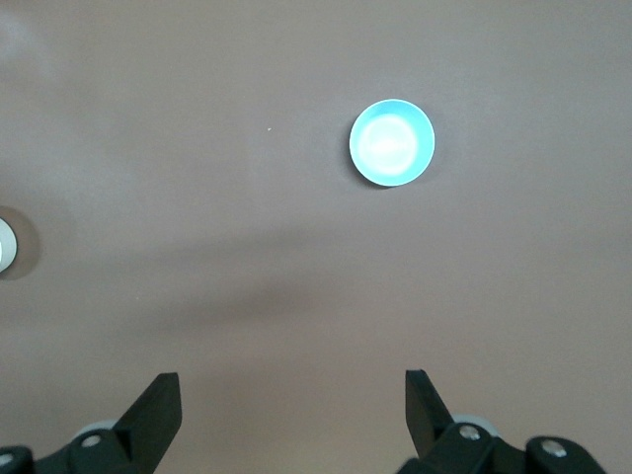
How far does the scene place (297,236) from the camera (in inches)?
23.32

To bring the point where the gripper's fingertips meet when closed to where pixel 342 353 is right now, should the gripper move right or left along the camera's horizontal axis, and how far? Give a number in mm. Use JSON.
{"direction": "right", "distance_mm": 49}

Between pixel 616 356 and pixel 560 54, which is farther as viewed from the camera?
pixel 616 356

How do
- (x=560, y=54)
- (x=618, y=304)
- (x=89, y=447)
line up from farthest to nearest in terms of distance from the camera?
(x=618, y=304) > (x=560, y=54) > (x=89, y=447)

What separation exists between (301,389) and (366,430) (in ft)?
0.423

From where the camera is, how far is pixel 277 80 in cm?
56.2

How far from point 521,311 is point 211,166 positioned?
1.752 ft

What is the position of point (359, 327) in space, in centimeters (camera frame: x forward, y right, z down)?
(60.8, 6.6, 14.1)

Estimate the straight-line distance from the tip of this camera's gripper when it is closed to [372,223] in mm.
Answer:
442

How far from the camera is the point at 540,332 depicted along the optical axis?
0.603 m

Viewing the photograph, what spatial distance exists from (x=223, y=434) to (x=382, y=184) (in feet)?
1.592

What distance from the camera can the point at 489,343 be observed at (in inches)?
23.91

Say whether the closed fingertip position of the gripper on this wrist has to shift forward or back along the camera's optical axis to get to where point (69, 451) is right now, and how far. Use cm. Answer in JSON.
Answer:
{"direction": "back", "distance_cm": 6.3}

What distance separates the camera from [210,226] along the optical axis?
59.3 cm

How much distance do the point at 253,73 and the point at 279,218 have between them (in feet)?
0.715

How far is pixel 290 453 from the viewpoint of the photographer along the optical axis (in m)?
0.639

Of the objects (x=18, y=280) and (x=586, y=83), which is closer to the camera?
(x=586, y=83)

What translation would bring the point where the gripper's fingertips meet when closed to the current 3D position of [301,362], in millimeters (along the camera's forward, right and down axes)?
(453, -16, 141)

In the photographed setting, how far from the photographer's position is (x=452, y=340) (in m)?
0.608

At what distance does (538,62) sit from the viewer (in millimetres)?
551

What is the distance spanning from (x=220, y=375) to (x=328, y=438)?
208 mm

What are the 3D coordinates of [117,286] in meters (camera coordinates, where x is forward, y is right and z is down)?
(0.610, -0.323, 0.078)

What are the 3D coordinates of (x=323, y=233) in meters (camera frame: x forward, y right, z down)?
(0.591, 0.008, -0.008)

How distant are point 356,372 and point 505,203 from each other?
13.84 inches

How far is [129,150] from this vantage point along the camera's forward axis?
581 millimetres

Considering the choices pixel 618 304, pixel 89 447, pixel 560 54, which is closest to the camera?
pixel 89 447

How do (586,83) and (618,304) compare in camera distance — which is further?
(618,304)
